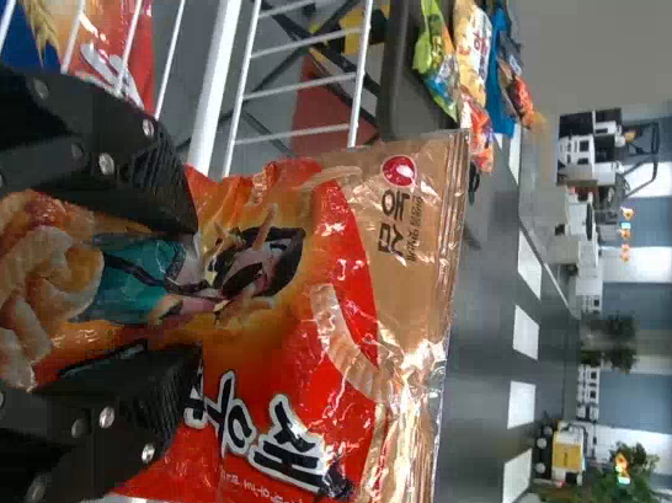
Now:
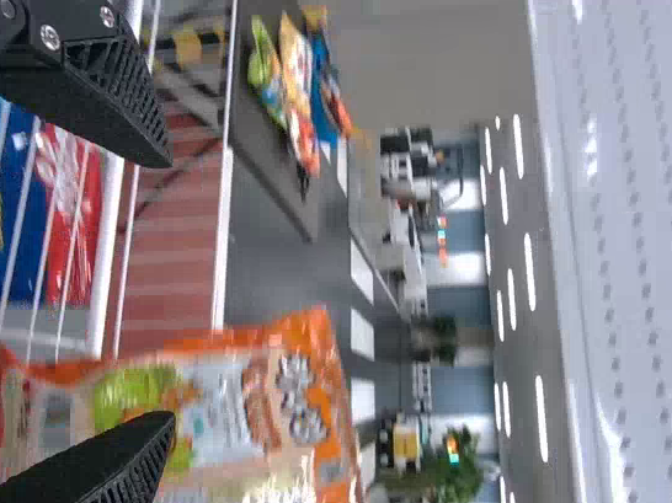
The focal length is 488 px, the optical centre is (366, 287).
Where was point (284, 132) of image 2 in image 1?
[454, 123]
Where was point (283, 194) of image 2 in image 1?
hidden
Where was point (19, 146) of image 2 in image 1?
hidden
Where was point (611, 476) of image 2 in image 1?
out of view
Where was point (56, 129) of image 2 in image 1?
hidden
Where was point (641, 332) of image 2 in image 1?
out of view
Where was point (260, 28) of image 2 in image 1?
[430, 3]
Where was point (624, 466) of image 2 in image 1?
out of view
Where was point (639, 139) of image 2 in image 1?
out of view
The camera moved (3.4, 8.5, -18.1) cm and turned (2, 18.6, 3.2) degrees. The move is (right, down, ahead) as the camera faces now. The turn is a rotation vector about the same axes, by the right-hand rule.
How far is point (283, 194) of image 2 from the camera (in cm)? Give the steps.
Match in image 1: hidden, so can't triangulate
Estimated depth ≈ 139.4 cm
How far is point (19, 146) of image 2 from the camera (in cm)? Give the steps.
Match in image 1: hidden, so can't triangulate
Estimated depth ≈ 33.6 cm
